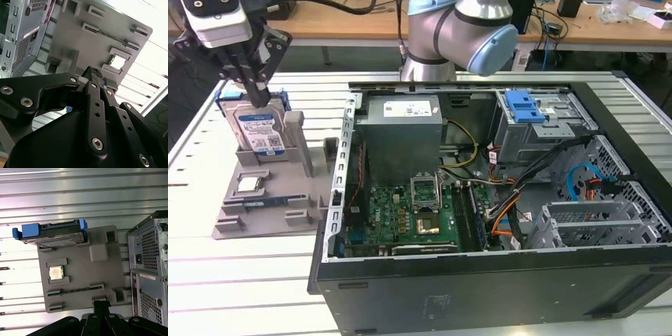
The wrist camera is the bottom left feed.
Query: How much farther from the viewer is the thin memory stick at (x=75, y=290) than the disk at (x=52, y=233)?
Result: 0.131 m more distance.
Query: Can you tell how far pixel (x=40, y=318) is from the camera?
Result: 0.373 m, roughly.
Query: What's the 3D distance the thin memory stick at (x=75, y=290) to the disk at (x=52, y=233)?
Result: Approximately 0.187 m.
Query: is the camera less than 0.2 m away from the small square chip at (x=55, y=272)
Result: Nope
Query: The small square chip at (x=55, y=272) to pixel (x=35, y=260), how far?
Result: Approximately 0.069 m.
